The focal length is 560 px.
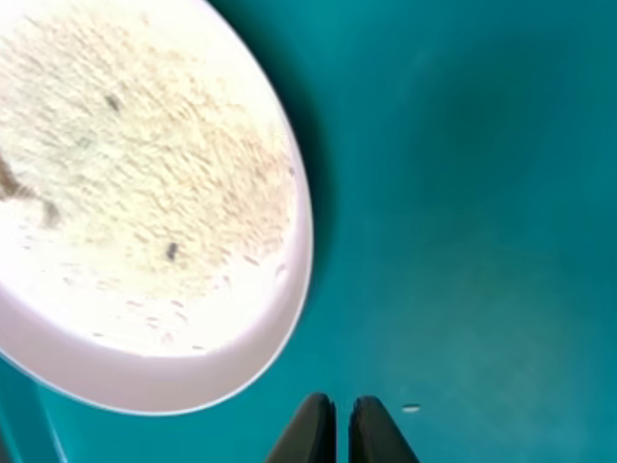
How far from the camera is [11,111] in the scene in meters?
0.22

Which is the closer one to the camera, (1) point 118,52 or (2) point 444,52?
(2) point 444,52

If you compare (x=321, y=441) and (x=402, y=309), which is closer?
(x=321, y=441)

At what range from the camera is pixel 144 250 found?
227 mm

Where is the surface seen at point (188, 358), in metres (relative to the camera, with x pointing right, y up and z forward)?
(-0.050, -0.053, 0.242)

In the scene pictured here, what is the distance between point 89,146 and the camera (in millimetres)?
216

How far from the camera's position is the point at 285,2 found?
18.1 centimetres

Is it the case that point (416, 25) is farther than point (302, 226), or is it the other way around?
point (302, 226)

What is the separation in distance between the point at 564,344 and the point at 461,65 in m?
0.10

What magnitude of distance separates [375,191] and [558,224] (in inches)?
2.41

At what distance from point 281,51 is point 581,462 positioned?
185 millimetres

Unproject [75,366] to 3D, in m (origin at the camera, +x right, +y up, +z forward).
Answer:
(-0.103, -0.060, 0.256)

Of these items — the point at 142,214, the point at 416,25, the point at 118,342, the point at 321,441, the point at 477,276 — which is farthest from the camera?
the point at 118,342

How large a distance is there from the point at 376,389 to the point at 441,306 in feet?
0.15

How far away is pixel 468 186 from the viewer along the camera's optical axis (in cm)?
18.2

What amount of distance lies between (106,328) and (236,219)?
0.295 feet

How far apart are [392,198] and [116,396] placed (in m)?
0.15

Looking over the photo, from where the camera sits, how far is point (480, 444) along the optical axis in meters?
0.22

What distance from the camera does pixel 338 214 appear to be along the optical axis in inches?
7.94

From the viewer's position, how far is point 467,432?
0.22m

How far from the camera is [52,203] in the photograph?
23.4cm

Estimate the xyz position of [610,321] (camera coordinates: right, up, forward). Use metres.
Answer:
(0.101, -0.030, 0.183)

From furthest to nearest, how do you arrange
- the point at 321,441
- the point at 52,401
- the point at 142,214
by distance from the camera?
the point at 52,401 > the point at 142,214 > the point at 321,441
